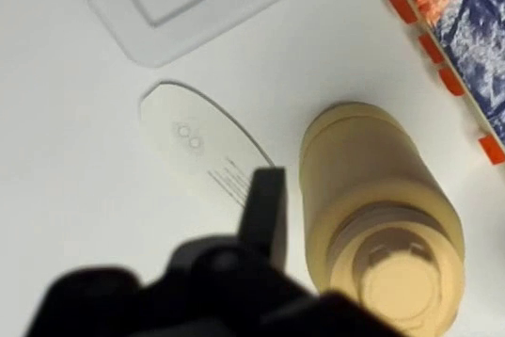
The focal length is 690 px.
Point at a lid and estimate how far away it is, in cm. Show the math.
Position in the image: (395, 260)
Edges: (342, 228), (459, 302)
Size in pixels = sqrt((459 - 342)^2 + (302 - 228)^2) = 138 px
Actual size ≈ 7.0 cm
Distance from the camera = focal length * actual size / size in pixels = 690 * 7.0 / 138 = 35.0 cm
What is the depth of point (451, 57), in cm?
52.0
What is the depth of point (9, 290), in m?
0.587
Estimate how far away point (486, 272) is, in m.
0.610
